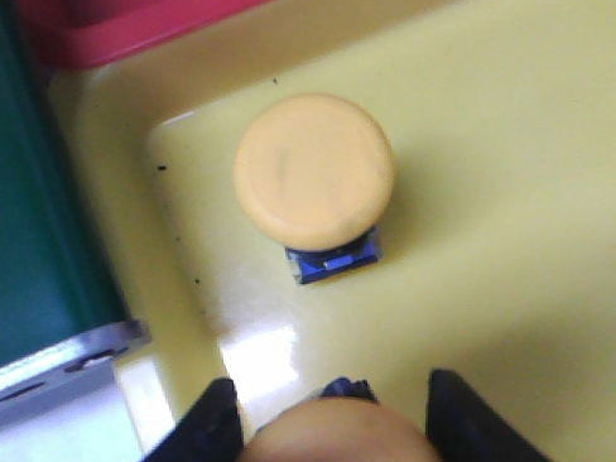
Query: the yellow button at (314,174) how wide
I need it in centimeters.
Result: 3.6 cm.
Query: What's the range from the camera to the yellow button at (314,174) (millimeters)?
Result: 138 mm.
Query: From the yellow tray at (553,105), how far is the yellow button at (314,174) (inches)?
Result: 4.8 in.
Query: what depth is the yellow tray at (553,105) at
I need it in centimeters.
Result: 22.1 cm.
